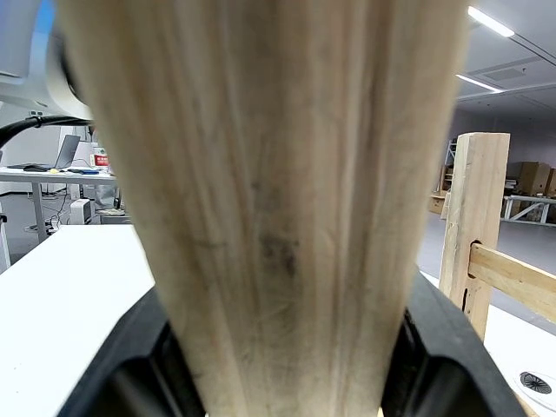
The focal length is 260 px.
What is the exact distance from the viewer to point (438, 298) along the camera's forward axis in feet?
0.21

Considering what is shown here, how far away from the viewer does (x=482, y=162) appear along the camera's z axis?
0.21m

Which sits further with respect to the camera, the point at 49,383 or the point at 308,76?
the point at 49,383

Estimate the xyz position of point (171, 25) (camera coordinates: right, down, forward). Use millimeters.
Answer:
(-16, -27, 37)

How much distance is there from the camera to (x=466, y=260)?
0.739ft

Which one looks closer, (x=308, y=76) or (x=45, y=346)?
(x=308, y=76)

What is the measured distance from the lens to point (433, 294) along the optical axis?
0.07m

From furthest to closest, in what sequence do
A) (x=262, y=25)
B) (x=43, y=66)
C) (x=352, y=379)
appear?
1. (x=43, y=66)
2. (x=352, y=379)
3. (x=262, y=25)

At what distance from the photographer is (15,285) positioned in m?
0.39

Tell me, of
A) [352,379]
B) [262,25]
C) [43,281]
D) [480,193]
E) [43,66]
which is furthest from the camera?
[43,281]

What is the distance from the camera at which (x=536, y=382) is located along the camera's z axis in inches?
10.42

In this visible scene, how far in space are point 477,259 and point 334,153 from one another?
236 mm

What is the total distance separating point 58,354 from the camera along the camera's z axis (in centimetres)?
26.7

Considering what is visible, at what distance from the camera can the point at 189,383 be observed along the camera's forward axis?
6.2 cm

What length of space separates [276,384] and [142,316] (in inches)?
1.42

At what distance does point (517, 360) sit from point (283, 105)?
40.9 centimetres

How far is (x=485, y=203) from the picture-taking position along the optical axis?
21.9 cm

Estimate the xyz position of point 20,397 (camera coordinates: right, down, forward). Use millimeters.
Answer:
(-225, 147, 215)

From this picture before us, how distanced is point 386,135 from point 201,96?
2.9cm

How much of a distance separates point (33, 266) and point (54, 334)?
0.788 ft

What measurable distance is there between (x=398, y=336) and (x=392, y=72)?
0.05 m

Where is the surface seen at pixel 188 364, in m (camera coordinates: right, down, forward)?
(-0.023, 0.033, 0.061)

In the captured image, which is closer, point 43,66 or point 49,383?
point 43,66
